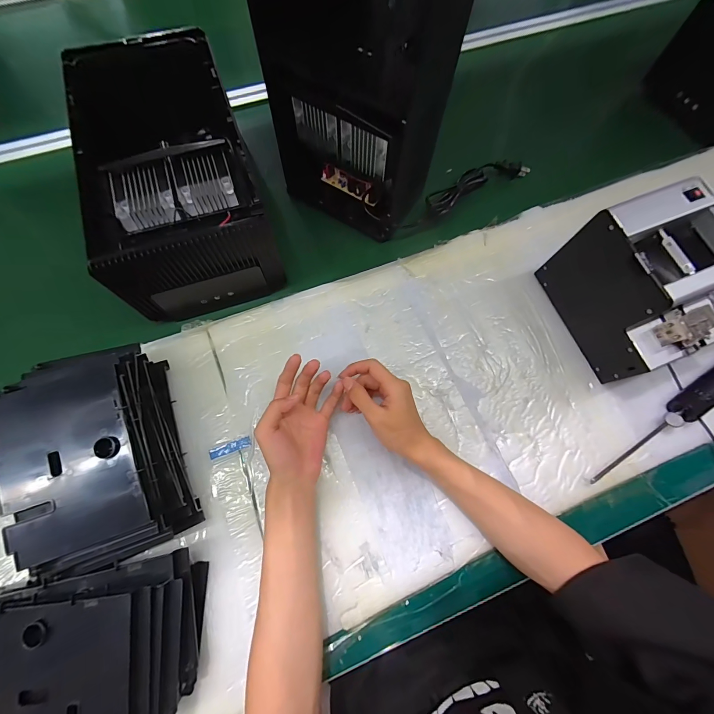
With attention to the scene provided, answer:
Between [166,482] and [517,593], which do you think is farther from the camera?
[517,593]

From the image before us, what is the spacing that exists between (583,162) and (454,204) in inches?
36.19

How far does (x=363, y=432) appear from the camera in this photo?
0.414 metres

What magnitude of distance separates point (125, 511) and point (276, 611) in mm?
174

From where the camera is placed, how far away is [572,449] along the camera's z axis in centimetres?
41.8

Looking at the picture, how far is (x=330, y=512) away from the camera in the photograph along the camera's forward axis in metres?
0.389

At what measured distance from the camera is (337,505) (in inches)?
15.43

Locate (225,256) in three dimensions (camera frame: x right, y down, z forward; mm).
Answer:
(-172, -132, 434)

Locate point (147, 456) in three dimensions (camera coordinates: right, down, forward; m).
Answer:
(-0.213, 0.101, 0.338)

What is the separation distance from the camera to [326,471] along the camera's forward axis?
40.2cm

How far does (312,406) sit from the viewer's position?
0.402 meters

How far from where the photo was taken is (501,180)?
1.857 feet

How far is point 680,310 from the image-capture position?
0.395m

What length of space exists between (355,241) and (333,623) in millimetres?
499

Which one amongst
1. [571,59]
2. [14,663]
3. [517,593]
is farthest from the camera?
[571,59]

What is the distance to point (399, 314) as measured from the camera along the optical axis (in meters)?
0.466

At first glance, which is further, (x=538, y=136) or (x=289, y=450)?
(x=538, y=136)

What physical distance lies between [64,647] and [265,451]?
9.23 inches

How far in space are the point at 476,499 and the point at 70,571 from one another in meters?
0.416

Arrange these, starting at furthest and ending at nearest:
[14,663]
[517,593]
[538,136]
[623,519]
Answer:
[538,136]
[517,593]
[623,519]
[14,663]

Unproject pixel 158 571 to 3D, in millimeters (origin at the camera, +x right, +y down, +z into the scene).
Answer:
(-194, 210, 325)

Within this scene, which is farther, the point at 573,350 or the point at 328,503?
the point at 573,350

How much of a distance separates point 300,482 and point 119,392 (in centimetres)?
20.5
